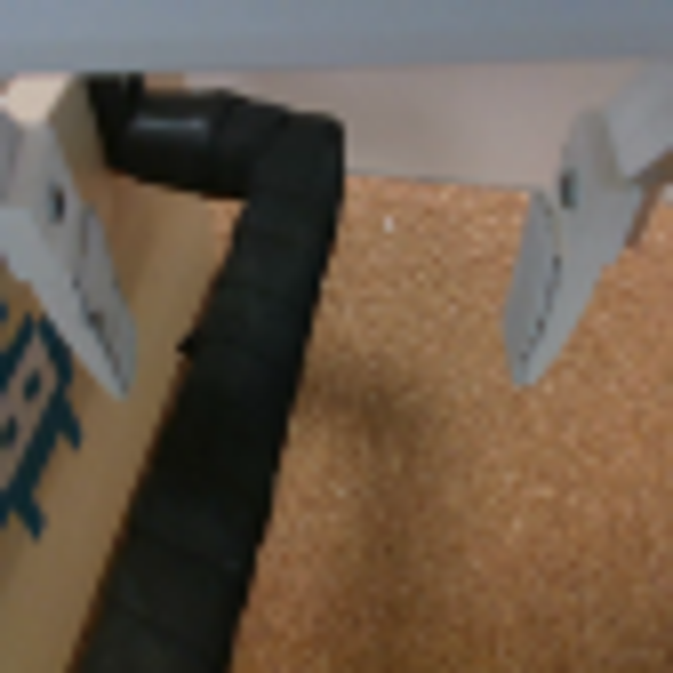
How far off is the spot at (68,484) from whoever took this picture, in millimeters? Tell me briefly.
281 millimeters, roughly.

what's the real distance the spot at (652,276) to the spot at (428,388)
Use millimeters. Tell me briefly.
Around 138 millimeters.

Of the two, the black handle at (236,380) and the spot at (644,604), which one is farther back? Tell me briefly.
Looks like the spot at (644,604).

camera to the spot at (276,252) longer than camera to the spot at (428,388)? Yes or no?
No.

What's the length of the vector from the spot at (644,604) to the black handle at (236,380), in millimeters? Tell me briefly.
About 217 millimeters, straight-line.

